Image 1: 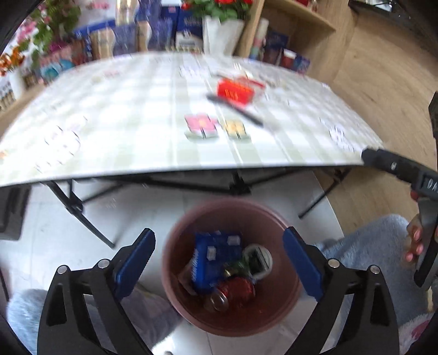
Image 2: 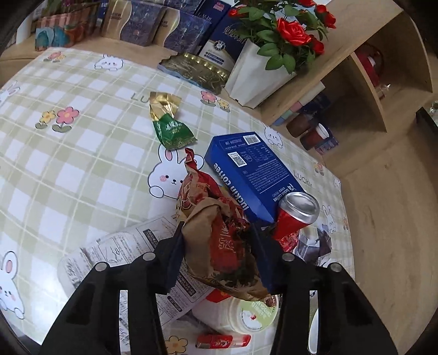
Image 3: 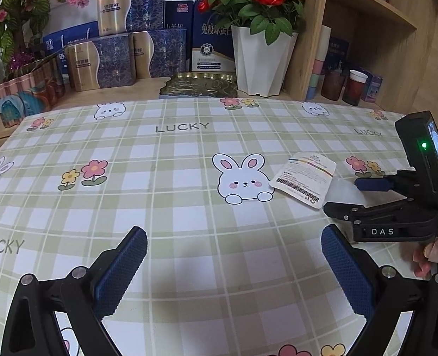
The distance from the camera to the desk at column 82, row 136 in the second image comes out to 17.4 centimetres.
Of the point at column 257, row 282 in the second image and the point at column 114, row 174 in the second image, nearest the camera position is the point at column 257, row 282 in the second image.
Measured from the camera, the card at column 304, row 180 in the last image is 25.6 centimetres away.
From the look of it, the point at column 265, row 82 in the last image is 51.5 centimetres from the camera.
